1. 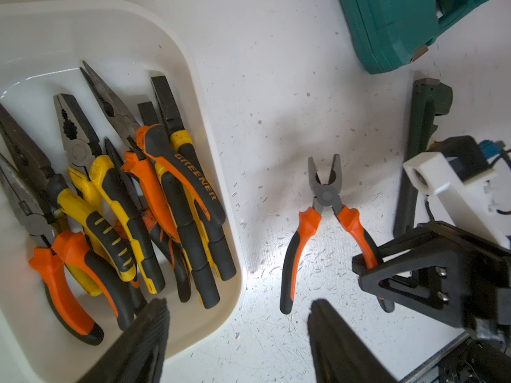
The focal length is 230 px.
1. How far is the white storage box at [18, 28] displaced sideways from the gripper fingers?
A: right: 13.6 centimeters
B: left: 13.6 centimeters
B
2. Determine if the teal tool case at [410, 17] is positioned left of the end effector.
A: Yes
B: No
B
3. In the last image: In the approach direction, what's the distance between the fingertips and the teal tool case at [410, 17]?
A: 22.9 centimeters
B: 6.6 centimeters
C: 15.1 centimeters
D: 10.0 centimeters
A
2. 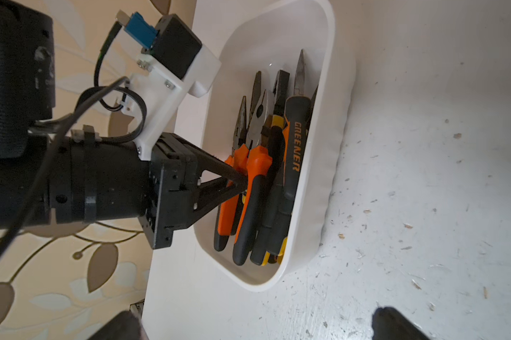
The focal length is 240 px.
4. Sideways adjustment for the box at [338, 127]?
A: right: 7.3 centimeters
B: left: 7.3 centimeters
A
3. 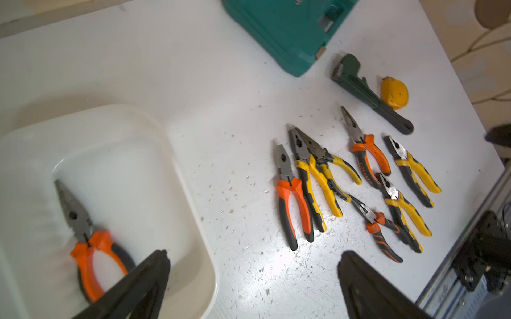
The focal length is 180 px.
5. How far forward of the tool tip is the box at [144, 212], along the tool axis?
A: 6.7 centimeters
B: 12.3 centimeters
B
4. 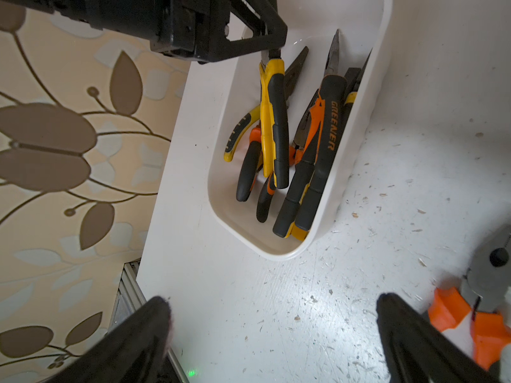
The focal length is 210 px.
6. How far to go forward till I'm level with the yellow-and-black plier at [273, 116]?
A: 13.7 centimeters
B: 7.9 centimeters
A
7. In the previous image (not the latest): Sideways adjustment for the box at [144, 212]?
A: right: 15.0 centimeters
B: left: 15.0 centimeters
B
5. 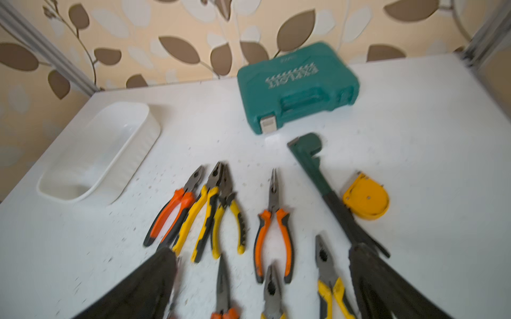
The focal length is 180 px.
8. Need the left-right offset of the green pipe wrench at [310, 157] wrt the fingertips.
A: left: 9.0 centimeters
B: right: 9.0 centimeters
B
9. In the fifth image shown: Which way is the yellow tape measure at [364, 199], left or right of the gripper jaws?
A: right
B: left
A
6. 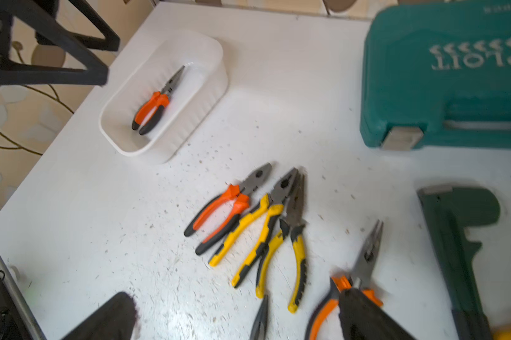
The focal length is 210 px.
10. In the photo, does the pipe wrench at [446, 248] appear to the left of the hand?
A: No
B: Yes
A
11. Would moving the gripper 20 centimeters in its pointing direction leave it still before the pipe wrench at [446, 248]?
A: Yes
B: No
B
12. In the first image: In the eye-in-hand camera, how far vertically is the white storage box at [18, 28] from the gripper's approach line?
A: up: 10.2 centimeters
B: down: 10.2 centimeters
A
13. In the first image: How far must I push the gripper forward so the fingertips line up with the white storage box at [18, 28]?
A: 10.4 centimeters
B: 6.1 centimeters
A
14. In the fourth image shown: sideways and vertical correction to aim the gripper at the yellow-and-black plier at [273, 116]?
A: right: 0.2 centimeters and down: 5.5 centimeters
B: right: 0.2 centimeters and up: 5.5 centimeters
B
